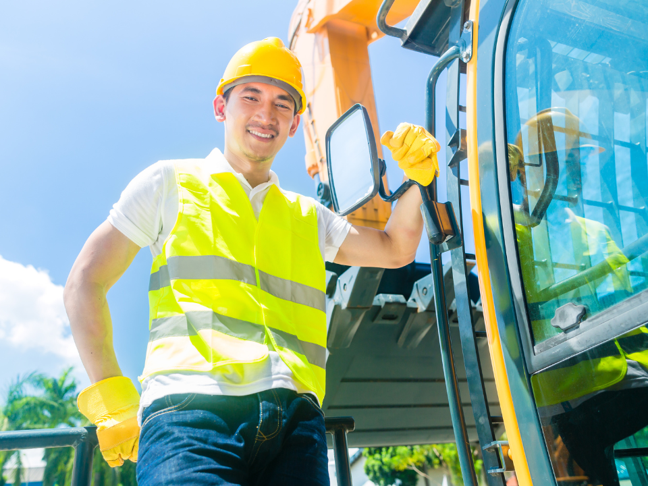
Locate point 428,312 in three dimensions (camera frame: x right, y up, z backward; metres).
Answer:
(0.79, -0.53, -4.22)

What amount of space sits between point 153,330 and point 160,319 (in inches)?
1.3

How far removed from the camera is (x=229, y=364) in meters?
1.37

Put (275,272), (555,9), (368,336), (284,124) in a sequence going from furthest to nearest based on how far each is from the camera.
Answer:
(368,336), (284,124), (275,272), (555,9)

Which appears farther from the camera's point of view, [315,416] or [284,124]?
[284,124]

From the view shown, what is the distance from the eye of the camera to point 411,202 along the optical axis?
1968 millimetres

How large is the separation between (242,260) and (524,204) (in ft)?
2.51

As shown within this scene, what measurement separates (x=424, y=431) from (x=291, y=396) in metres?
3.60

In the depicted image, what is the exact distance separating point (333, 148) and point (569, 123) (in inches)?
33.3

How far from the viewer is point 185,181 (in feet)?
5.49

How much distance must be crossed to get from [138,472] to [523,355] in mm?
926

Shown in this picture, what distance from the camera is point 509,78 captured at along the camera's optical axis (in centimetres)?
147

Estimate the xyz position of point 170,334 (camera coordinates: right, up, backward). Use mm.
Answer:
(-400, -238, -1451)

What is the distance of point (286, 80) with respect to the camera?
1.93 metres

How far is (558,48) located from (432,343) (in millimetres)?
3424

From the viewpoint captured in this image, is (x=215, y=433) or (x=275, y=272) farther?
(x=275, y=272)

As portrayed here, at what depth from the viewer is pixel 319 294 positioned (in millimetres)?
1763

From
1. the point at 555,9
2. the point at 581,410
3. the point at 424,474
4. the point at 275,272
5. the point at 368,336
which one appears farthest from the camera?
the point at 424,474

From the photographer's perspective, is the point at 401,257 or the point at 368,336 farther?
the point at 368,336

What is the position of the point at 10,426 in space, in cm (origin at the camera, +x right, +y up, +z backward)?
(-1552, -910, -2751)

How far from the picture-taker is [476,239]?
1.44 meters

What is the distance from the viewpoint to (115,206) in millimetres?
1673

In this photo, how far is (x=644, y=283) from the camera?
3.47 feet
